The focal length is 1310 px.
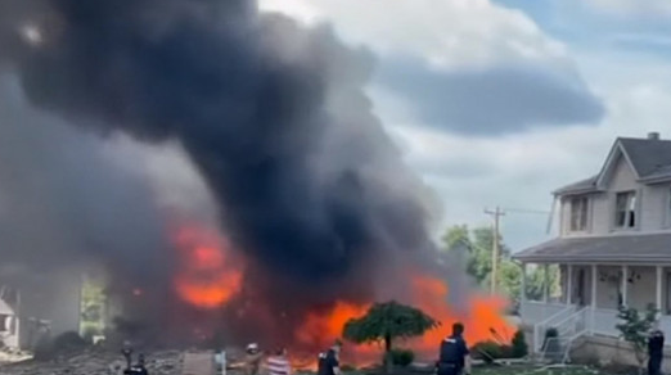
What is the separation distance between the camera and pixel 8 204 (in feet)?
169

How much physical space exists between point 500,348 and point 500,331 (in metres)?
6.30

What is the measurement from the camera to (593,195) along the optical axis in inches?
1680

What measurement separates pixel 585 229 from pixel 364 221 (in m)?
8.28

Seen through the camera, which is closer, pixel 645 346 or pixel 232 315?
pixel 645 346

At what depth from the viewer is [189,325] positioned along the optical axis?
158 feet

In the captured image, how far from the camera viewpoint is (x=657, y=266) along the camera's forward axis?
33894 mm

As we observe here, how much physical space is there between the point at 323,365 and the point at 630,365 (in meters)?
16.5

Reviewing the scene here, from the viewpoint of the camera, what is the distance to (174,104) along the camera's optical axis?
4514cm

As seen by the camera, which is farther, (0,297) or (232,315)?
(0,297)

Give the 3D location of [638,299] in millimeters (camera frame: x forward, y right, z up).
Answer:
(37457, 8686, -3228)

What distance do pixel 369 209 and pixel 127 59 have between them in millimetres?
10392

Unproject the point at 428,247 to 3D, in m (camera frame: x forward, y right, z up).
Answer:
(49.07, 3.50, -2.24)

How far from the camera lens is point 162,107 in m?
45.2

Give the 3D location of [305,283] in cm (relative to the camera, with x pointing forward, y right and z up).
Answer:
(4559, -105, -334)

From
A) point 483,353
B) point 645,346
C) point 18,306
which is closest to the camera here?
point 645,346

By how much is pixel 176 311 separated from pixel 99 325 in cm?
1016

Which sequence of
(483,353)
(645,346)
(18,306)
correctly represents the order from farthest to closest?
(18,306) → (483,353) → (645,346)

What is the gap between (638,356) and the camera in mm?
31785

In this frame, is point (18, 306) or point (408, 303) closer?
point (408, 303)

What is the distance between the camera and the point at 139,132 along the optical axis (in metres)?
46.4

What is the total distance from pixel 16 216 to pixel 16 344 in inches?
271

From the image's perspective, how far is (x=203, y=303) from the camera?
4772 cm
